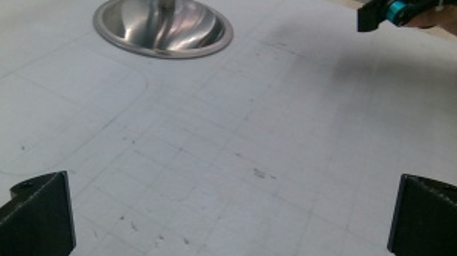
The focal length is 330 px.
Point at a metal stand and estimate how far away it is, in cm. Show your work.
Position in the image: (159, 25)
Endpoints: (95, 22), (227, 22)
Size in pixels = 227 - 95 = 132 px
Real size ≈ 14.4 cm
Distance = focal length × real size / size in pixels = 330 × 14.4 / 132 = 36.0 cm
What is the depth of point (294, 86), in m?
0.310
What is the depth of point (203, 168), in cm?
22.1
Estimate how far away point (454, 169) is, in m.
0.258
